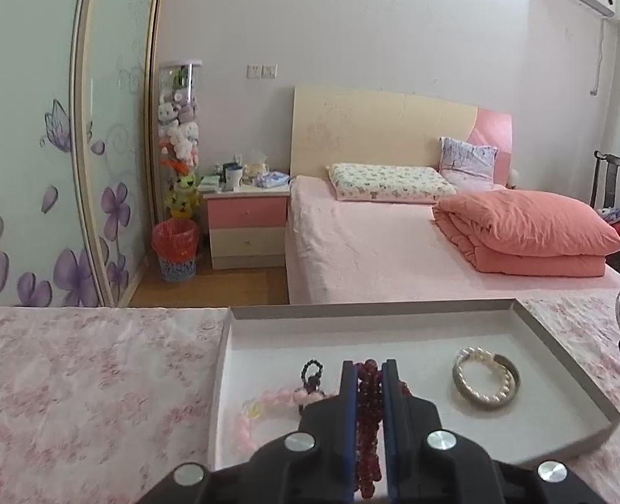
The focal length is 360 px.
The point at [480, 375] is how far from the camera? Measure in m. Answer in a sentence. It's about 0.306 m away.
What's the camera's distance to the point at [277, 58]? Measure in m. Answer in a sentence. I'd estimate 1.944 m.
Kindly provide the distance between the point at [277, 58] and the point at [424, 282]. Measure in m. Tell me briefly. Roughly 1.622 m in a straight line.
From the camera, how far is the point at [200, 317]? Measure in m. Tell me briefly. Estimated at 0.393 m.
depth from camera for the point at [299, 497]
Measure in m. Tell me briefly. Looks like 0.059 m.
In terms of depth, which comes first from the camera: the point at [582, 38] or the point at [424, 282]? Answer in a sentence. The point at [424, 282] is closer to the camera.
